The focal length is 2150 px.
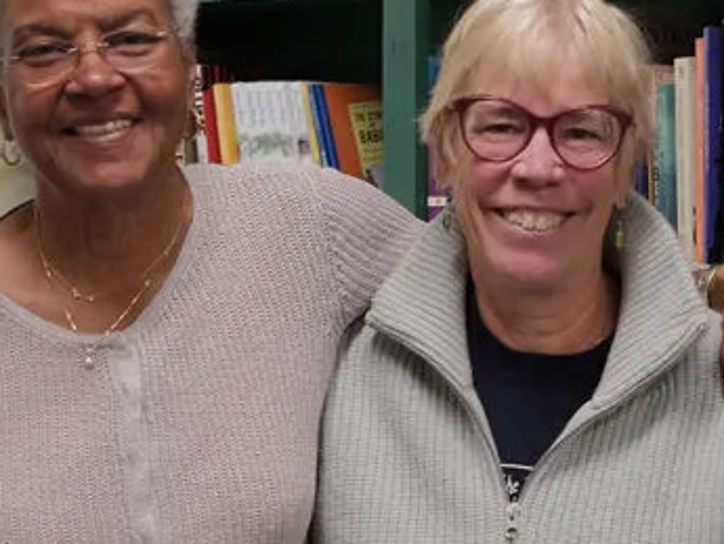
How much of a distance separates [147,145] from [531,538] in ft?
1.36

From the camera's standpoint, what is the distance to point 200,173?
5.83ft

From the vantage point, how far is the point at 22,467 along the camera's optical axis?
63.7 inches

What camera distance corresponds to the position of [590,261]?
1.66 m

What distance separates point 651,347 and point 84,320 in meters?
0.44

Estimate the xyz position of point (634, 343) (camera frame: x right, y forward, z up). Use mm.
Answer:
(204, 1611, -53)

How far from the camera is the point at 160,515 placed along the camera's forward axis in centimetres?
160

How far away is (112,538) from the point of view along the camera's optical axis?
160 cm

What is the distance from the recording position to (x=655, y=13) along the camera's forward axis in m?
2.83

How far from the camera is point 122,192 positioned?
5.35 feet

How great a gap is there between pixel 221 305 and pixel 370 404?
0.46 ft

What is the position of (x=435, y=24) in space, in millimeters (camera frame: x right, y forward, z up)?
(97, 2859, 327)

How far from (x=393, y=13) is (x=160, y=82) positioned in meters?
1.15

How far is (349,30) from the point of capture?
3.24 m

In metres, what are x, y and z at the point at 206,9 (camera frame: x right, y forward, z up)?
(-0.24, 3.27, 0.40)

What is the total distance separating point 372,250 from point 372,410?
166 mm

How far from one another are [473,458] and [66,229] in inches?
14.6

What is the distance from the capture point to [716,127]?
2540 millimetres
